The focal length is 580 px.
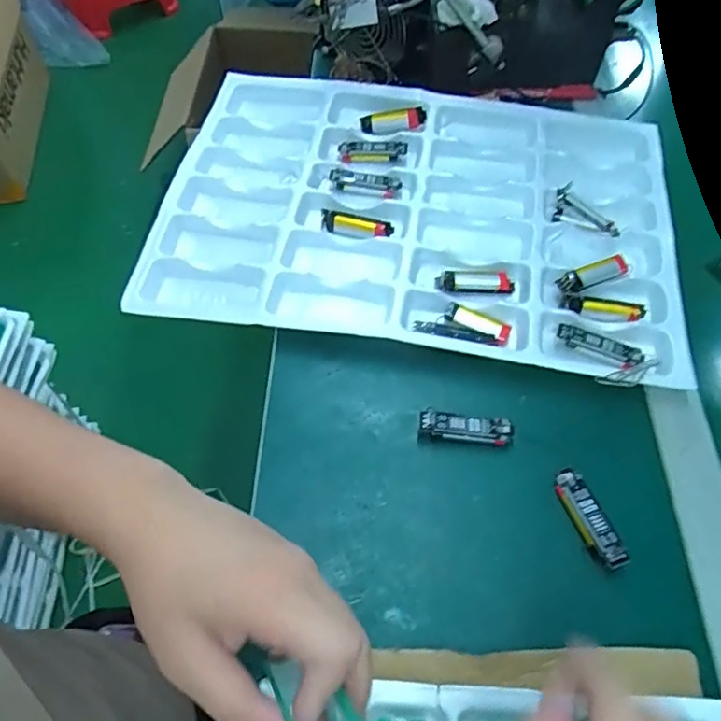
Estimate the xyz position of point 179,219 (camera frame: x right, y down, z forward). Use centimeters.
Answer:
(-16.8, -13.1, 53.7)

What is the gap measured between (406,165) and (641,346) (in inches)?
11.28

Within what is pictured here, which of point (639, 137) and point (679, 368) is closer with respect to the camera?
point (679, 368)

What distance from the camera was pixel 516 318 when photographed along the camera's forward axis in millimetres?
480

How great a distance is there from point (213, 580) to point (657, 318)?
1.344ft

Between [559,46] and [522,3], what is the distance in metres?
0.060

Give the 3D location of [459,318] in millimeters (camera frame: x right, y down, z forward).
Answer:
(82, -34, 479)

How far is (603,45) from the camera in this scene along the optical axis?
2.068ft

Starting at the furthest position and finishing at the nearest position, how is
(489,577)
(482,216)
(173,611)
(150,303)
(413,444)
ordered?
(482,216), (150,303), (413,444), (489,577), (173,611)

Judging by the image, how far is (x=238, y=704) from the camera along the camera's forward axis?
0.823ft

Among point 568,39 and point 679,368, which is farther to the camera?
point 568,39

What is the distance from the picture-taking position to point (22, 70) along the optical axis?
1844mm

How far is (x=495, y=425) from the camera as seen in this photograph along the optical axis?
0.428 meters

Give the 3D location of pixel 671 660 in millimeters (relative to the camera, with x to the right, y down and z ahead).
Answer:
(186, 179, 345)

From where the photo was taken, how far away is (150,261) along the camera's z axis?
0.500 metres

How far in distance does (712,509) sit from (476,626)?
0.644 ft

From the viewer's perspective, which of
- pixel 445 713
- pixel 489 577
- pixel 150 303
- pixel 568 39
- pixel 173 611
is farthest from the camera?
pixel 568 39

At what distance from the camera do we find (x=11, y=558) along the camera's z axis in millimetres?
901

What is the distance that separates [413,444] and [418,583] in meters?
0.100

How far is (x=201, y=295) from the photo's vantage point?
514 millimetres

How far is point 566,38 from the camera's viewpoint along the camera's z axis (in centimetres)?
62.0

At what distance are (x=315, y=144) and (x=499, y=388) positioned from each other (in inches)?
12.76

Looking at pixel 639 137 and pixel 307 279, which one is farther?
pixel 639 137
